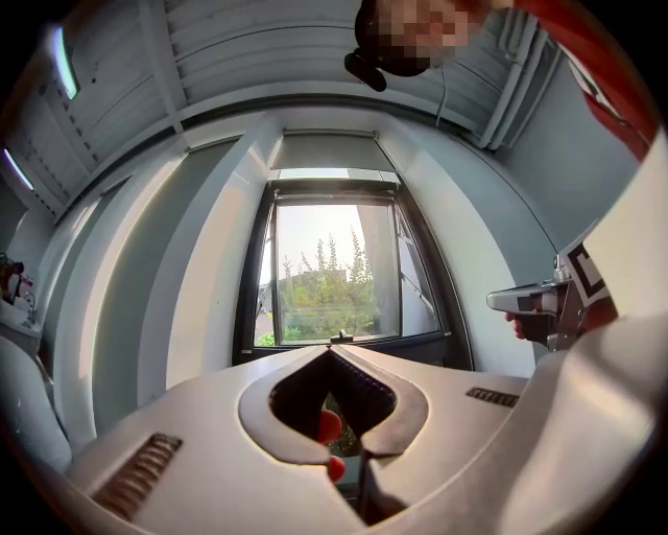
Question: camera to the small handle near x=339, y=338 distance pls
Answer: About 783 mm

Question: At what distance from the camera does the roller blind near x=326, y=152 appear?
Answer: About 882 mm

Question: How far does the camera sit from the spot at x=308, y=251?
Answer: About 829 mm

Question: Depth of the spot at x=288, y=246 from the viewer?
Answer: About 820 mm

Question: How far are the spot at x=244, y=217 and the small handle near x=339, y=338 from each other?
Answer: About 702 mm

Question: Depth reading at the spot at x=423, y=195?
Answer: About 656 mm

